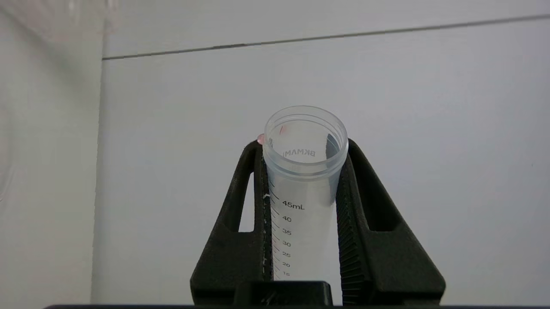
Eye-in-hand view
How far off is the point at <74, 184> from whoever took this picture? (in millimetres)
Roughly 295 millimetres
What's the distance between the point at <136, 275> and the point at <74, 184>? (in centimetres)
Roughly 12.1 centimetres
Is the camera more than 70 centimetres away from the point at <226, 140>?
No
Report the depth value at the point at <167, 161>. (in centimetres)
Roughly 34.7 centimetres
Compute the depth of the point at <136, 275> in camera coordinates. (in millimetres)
Roughly 315 millimetres
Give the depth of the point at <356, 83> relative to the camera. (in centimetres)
Roughly 37.6 centimetres
